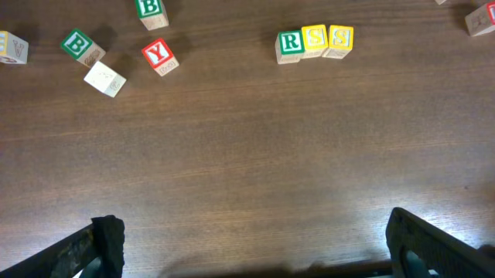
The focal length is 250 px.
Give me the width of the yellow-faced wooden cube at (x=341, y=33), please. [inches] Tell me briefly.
Looks like 1.2 inches.
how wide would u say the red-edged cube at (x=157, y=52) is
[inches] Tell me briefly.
About 1.2 inches.
